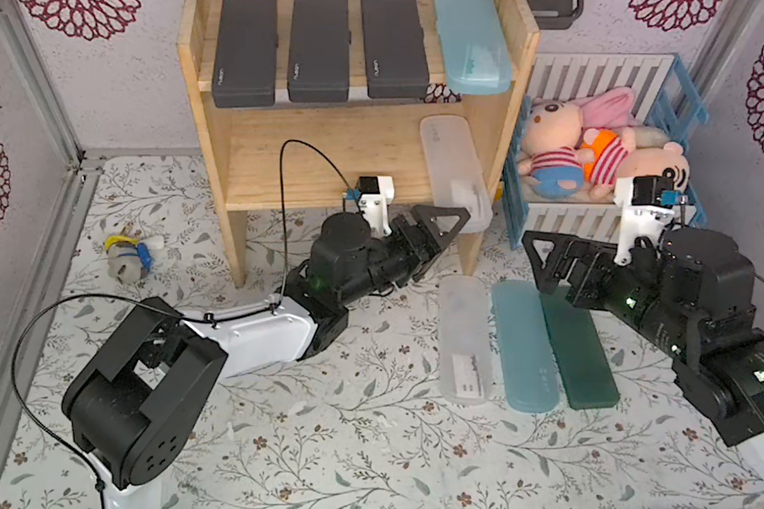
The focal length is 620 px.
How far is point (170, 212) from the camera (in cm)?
115.1
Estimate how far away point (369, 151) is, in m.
0.946
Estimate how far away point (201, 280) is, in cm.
105.3
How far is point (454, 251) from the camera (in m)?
1.090
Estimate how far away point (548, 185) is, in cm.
105.8
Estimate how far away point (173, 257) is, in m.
1.088
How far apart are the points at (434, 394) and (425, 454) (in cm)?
9.0
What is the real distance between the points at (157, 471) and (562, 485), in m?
0.578
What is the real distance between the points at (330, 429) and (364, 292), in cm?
25.1
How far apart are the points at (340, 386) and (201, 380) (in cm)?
46.6
